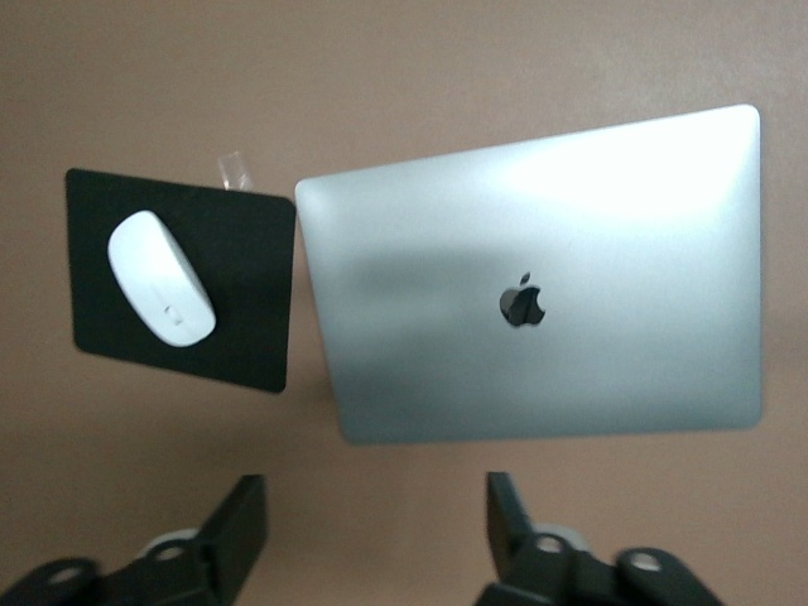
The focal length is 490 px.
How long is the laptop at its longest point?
Best guess, 30.3 cm.
